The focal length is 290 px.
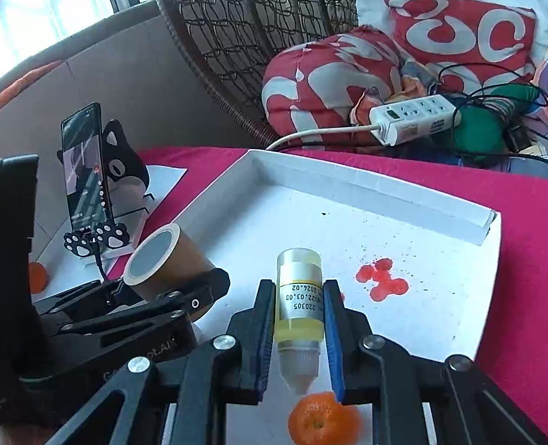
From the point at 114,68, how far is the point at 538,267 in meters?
0.658

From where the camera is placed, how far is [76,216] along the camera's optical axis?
28.9cm

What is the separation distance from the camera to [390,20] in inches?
19.18

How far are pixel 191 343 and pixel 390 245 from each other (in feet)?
0.558

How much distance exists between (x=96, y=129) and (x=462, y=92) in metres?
0.639

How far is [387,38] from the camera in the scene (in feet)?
1.609

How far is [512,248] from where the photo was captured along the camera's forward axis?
176 mm

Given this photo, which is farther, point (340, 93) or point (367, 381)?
point (340, 93)

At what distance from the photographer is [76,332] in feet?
0.345

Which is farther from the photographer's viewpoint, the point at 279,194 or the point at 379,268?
the point at 279,194

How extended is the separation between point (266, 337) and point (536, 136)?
48.9 cm

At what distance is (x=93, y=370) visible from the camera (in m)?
0.082

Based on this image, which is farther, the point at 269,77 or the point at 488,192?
the point at 269,77

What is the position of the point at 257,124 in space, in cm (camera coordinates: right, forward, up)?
(-2.4, 37.3, 13.3)

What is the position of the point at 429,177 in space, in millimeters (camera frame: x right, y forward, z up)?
(157, 257, 46)

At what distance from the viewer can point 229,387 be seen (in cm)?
6.6

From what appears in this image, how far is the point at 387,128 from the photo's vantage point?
301 millimetres
